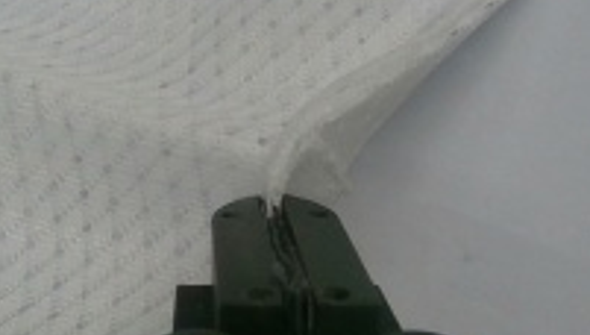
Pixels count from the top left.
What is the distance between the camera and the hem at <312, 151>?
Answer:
Approx. 11.8 cm
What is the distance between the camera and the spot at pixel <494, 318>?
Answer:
Approx. 12.8 cm
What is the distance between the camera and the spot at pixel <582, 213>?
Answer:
Approx. 13.2 cm
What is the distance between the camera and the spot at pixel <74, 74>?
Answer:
Approx. 14.5 cm
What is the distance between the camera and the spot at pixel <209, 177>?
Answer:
Approx. 12.2 cm
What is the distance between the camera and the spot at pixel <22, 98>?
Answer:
Approx. 13.9 cm
